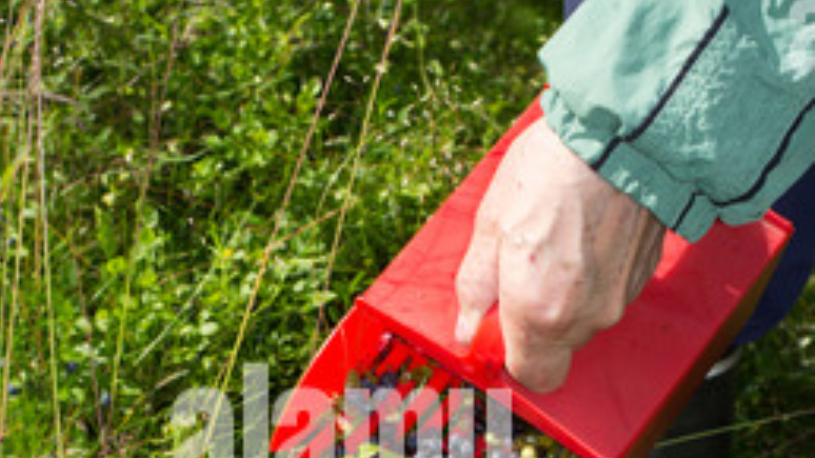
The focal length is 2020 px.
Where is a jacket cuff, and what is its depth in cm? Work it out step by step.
Position in the image: (633, 172)
Opposite edges: (544, 105), (706, 229)
Span in pixels = √((706 - 544)² + (229 - 105)²) = 204 px
Real span ≈ 10.6 cm
Distance = focal length × real span / span in pixels = 2020 × 10.6 / 204 = 105.0 cm
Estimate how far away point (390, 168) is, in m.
1.572
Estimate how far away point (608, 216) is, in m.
1.062
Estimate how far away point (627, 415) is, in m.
1.180
